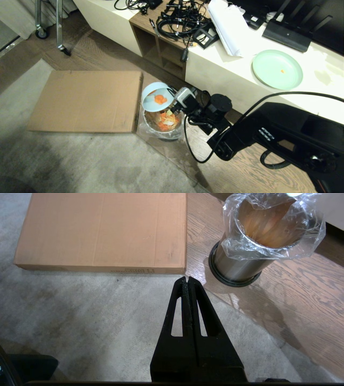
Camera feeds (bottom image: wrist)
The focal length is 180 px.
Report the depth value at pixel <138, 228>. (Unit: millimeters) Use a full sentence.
Pixel <138, 228> has a depth from the camera of 746 mm.

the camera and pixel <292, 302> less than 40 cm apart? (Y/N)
N

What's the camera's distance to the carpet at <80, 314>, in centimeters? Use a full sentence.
The carpet at <80, 314> sits 74.0 cm from the camera.

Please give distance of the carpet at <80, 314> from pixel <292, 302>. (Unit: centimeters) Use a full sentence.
As the crow flies, the carpet at <80, 314> to pixel <292, 302> is 88.8 cm.

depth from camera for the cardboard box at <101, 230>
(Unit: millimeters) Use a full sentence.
Measured from the camera, the cardboard box at <101, 230> is 741 mm away.

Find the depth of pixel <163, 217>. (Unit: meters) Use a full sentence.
The camera sees pixel <163, 217> at a depth of 0.762 m.

